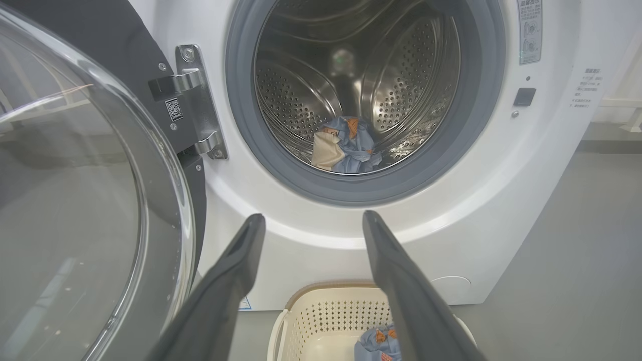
Q: camera distance: the surface at (480, 294) less than the surface at (184, 158)? Reply YES or NO.
A: NO
Q: What is the depth value of the surface at (587, 82)?
A: Around 27.3 centimetres
Q: What's farther from the viewpoint: the surface at (85, 296) or the surface at (472, 289)?
A: The surface at (472, 289)
Q: Distance of the surface at (159, 281) from the lens?
A: Around 21.6 centimetres
Q: Taking depth into account, what's the distance between the surface at (587, 82) and the surface at (85, 296)?
A: Around 58.0 centimetres
Q: does the surface at (412, 183) exceed 60 centimetres in distance from the camera
Reply YES or NO.
A: NO
Q: Give the 3D distance separating the surface at (159, 281) and the surface at (472, 289).
A: Around 54.4 centimetres
